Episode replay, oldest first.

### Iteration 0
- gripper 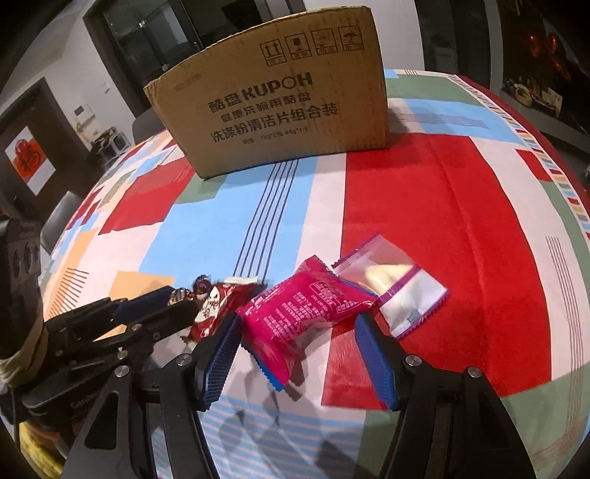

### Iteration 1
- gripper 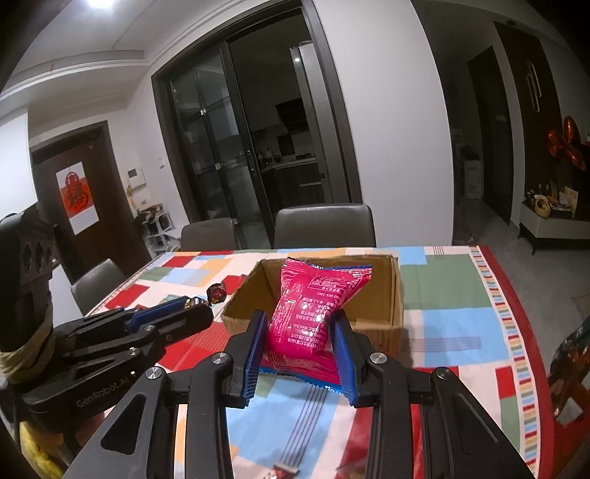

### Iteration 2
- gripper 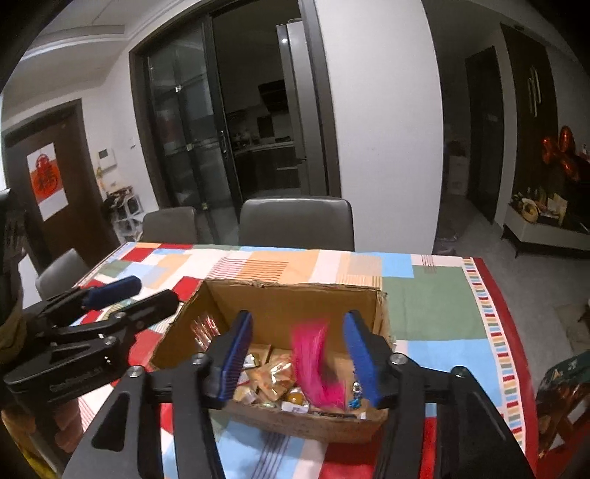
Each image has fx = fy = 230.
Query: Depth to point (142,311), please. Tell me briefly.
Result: Somewhere near 11.0 centimetres.
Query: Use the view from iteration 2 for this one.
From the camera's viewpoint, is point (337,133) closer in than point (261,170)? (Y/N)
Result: Y.
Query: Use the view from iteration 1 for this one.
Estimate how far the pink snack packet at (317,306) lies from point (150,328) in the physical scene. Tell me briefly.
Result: About 9.9 centimetres, straight-line.
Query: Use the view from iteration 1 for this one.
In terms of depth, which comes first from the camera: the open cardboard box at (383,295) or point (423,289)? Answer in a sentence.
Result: The open cardboard box at (383,295) is closer to the camera.
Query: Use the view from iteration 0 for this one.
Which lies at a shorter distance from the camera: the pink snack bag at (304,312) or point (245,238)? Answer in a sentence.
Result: I'd say the pink snack bag at (304,312).
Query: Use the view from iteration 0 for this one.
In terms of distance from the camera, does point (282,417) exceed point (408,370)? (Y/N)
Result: Y.
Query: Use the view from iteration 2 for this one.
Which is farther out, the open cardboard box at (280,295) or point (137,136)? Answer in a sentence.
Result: That's point (137,136).
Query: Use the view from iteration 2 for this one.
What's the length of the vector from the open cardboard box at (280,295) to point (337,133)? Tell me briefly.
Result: Somewhere around 110.2 centimetres.
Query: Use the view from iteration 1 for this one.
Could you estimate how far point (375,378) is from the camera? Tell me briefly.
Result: 7.0 centimetres from the camera.
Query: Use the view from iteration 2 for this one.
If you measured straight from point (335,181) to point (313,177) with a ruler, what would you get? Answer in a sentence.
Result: My estimate is 26.9 centimetres.
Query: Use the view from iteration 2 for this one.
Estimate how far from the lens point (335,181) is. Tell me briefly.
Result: 125.5 centimetres, roughly.
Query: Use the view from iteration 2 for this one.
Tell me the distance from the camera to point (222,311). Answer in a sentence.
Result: It's 32.4 centimetres away.
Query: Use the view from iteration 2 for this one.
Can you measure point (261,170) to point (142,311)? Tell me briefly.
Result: Around 361.6 centimetres, point to point.
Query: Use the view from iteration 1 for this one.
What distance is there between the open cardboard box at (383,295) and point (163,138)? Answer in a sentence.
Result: It's about 216.4 centimetres.
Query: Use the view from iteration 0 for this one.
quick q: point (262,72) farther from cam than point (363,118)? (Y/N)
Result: N.
